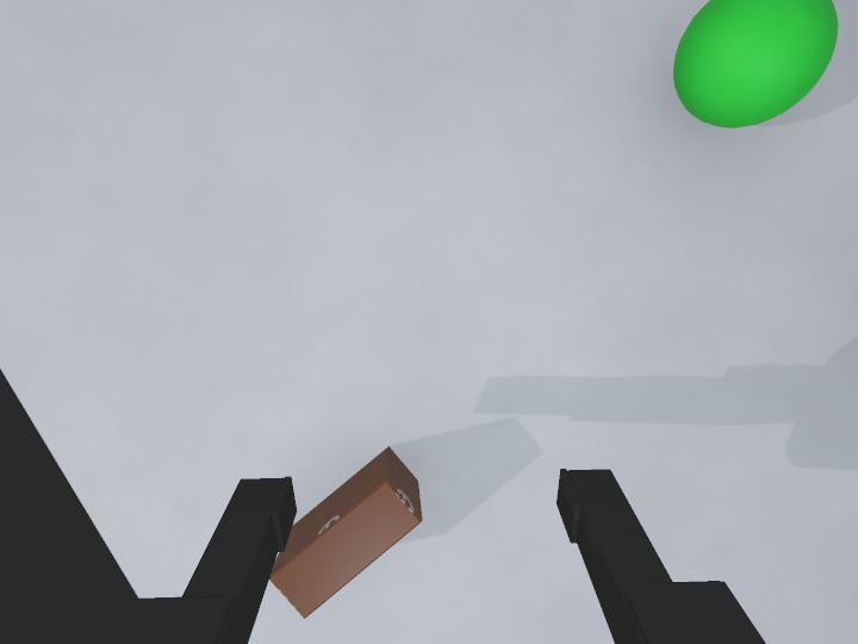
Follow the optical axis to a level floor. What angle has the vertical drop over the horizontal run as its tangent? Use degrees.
approximately 86 degrees
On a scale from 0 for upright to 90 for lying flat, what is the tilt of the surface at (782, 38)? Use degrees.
approximately 67 degrees
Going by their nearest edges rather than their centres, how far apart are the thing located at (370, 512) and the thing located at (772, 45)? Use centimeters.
approximately 18.6 centimetres
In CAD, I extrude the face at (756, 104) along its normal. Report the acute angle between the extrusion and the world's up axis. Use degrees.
approximately 65 degrees
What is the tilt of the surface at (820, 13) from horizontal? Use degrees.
approximately 12 degrees
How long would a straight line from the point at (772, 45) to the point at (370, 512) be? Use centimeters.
approximately 21.2 centimetres
